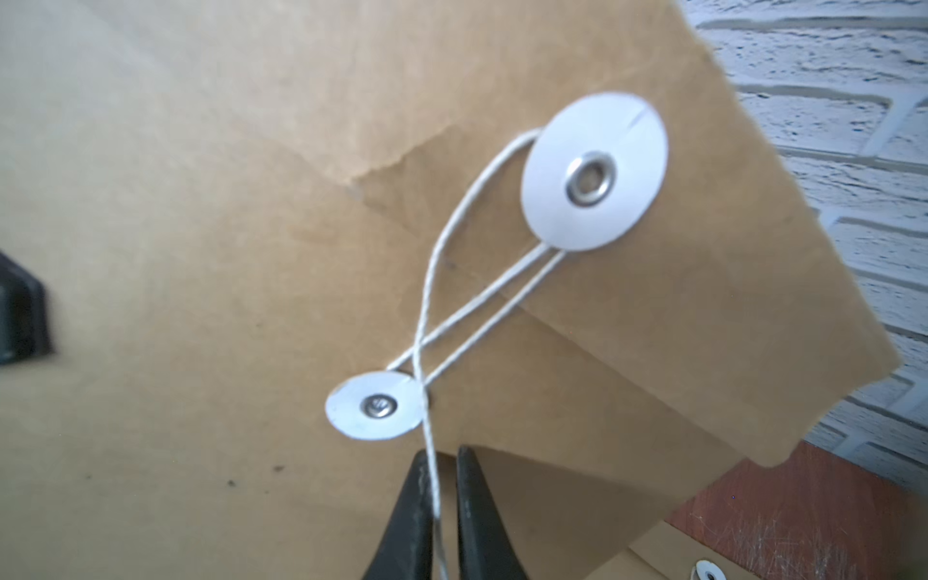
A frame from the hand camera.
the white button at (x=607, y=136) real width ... 2.5 cm
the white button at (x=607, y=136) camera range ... 5.7 cm
